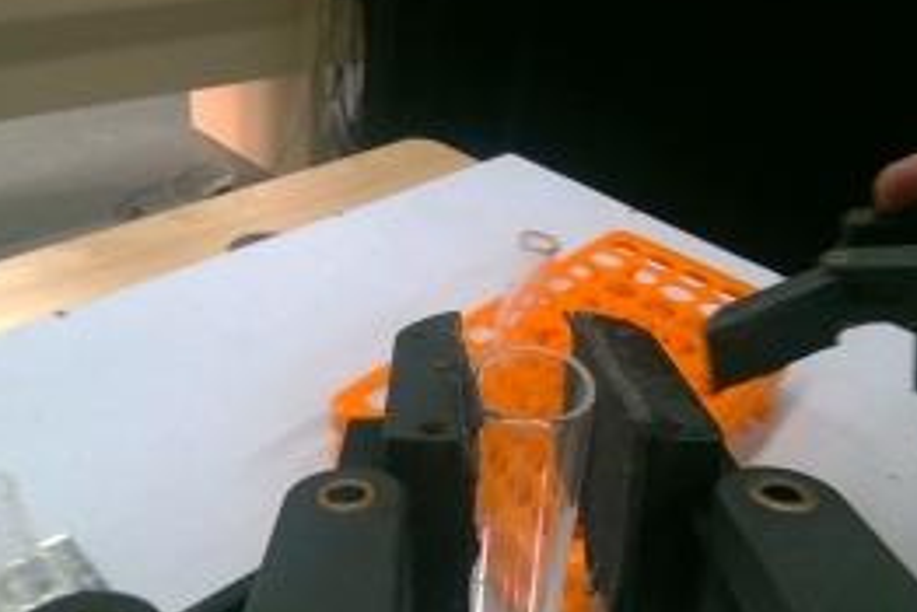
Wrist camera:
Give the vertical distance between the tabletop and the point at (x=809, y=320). 142mm.
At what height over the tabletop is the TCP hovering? 176mm.
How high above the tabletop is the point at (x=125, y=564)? 0mm.
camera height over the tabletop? 249mm.
